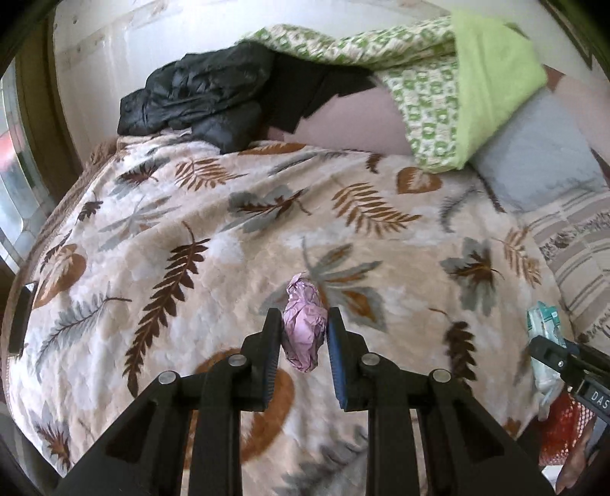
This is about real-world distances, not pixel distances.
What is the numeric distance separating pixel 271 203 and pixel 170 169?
0.900 ft

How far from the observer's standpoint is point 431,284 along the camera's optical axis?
0.954ft

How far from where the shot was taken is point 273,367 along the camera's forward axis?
0.083 m

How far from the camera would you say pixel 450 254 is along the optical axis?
329mm

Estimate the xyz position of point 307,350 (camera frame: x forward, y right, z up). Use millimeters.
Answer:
(104, 1, -45)

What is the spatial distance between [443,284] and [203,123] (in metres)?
0.578

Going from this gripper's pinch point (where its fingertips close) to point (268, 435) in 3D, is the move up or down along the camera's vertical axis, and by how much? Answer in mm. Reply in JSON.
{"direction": "down", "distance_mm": 131}

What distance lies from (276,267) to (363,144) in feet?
1.466

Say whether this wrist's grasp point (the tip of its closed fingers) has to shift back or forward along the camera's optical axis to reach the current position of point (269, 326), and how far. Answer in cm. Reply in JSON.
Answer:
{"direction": "back", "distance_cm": 2.9}

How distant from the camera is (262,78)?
45.2cm

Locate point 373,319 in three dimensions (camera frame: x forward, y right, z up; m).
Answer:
(0.257, 0.080, -0.075)

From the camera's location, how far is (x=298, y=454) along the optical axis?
0.152 metres

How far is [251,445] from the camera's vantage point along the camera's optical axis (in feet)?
0.518

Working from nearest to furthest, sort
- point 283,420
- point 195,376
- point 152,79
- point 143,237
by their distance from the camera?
point 195,376 → point 283,420 → point 143,237 → point 152,79

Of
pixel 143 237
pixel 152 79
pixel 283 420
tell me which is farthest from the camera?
pixel 152 79

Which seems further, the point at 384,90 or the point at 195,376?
the point at 384,90

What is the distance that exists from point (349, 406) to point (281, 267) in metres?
0.240

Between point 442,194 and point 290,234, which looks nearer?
point 290,234

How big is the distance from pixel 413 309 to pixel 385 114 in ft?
1.665

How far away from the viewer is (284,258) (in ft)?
1.008

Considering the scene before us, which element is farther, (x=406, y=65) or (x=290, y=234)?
(x=406, y=65)

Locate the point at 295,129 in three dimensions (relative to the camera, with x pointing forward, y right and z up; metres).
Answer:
(0.540, -0.023, 0.318)

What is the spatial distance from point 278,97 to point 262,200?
1.042ft

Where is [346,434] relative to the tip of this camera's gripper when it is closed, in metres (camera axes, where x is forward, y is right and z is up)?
(0.036, 0.039, -0.131)

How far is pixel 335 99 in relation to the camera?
1.662ft

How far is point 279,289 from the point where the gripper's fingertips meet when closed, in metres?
0.151

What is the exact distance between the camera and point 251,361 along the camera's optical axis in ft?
0.256
